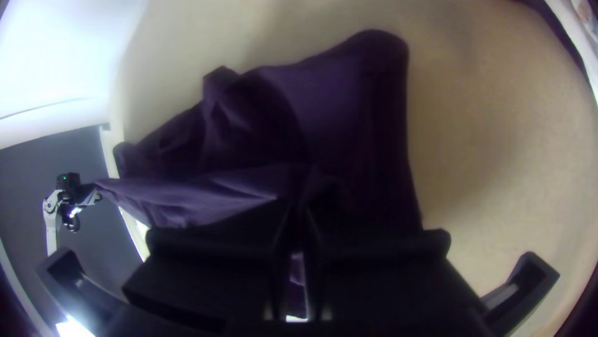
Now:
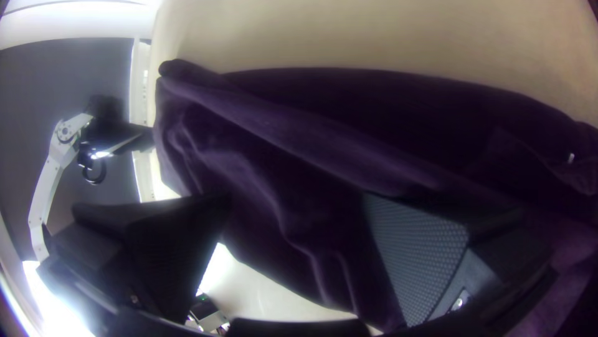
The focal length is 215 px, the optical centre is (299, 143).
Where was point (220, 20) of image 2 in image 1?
[129, 116]
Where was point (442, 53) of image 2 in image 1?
[164, 111]
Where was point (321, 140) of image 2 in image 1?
[145, 158]
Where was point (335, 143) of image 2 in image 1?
[147, 157]
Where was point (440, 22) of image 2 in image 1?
[162, 99]
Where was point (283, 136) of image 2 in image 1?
[141, 161]
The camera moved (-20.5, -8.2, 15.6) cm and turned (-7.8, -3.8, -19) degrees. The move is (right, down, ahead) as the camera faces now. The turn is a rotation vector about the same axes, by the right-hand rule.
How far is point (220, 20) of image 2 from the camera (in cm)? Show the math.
Same point in image 1: (129, 116)
Lens distortion: too large to triangulate
Estimated depth: about 18.8 cm
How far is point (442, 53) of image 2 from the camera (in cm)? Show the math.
Same point in image 1: (164, 111)
Lens distortion: too large to triangulate
Estimated depth: about 8.2 cm
